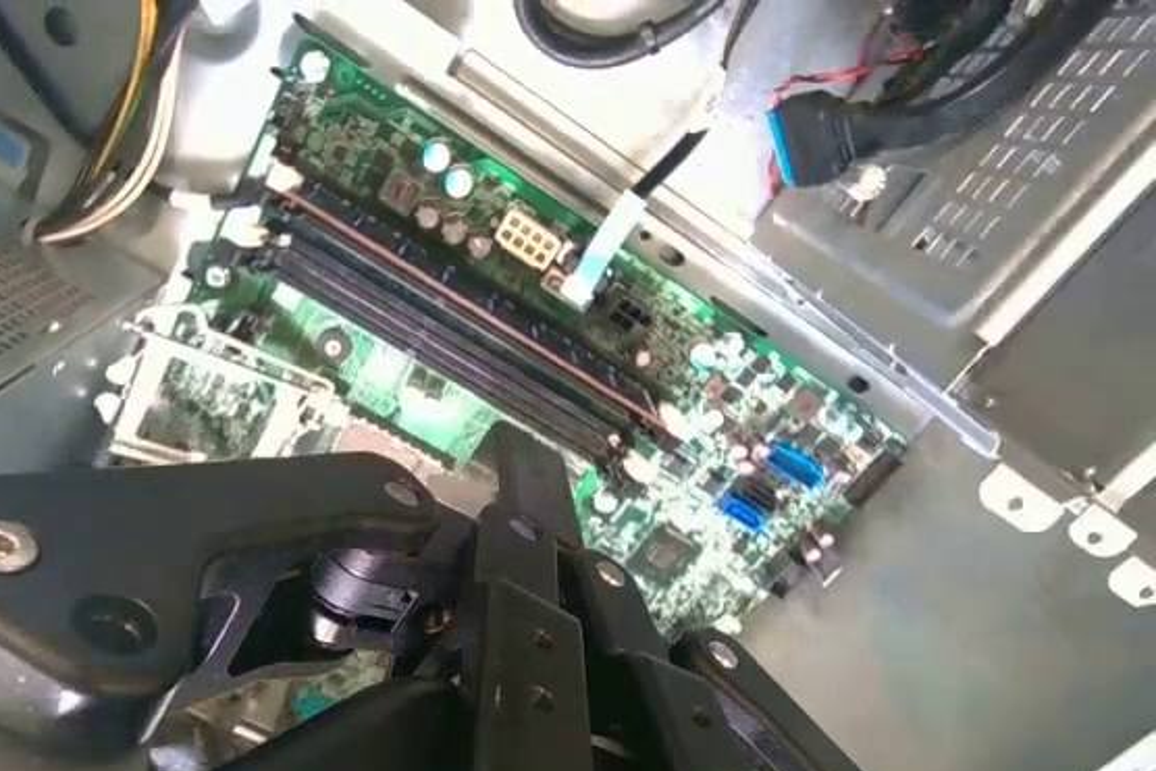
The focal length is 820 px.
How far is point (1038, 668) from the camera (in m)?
0.217
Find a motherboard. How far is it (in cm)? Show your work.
Position in the image: (381, 312)
Endpoints: (218, 235), (837, 539)
Apparent size = √((837 − 218)² + (539 − 235)²) = 690 px
Real size ≈ 24.1 cm
Depth = focal length × real size / apparent size = 820 × 24.1 / 690 = 28.6 cm
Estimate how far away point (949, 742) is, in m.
0.231
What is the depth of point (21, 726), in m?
0.066
